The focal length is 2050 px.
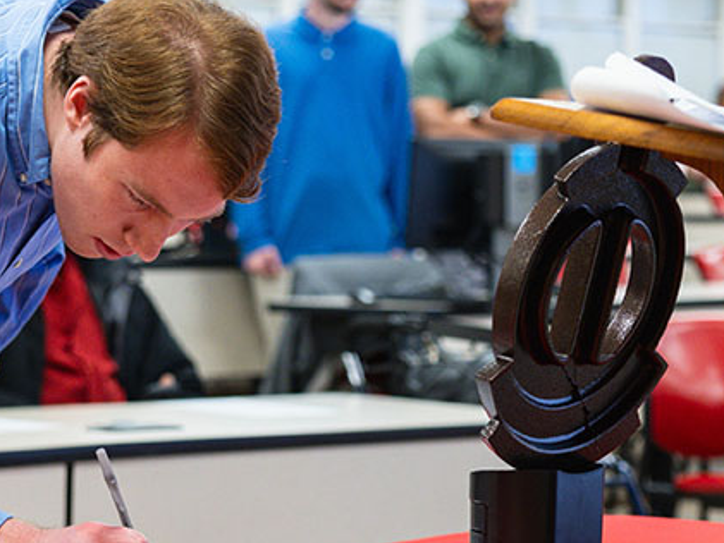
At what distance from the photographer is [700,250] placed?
7629mm

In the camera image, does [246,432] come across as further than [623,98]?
Yes

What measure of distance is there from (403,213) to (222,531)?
2.77m

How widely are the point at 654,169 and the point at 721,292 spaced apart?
4701 millimetres

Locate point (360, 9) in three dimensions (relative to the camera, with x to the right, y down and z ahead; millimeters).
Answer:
(-12, -1643, 12862)

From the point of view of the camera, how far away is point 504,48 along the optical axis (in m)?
7.19

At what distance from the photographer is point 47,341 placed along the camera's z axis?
4.45 meters

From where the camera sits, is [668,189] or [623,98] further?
[668,189]

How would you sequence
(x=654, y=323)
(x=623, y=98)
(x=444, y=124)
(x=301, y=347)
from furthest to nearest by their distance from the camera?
(x=444, y=124)
(x=301, y=347)
(x=654, y=323)
(x=623, y=98)

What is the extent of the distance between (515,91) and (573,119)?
5.59m

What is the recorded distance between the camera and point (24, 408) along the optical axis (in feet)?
13.2

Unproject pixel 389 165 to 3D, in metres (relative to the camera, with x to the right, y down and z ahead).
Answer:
(0.09, -0.33, 6.39)

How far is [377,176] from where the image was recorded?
6372 mm

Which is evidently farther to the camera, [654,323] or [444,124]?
[444,124]

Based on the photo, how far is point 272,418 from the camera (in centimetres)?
374

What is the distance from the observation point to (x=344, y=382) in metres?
5.60

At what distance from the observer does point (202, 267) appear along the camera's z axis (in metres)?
6.67

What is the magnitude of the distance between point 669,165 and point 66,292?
111 inches

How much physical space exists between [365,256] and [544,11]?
8816 millimetres

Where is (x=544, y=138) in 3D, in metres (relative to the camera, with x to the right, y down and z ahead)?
(0.61, -0.44, 6.84)

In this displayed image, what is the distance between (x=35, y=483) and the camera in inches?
127

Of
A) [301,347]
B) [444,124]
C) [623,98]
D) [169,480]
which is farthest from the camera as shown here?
[444,124]

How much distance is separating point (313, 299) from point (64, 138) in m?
3.75
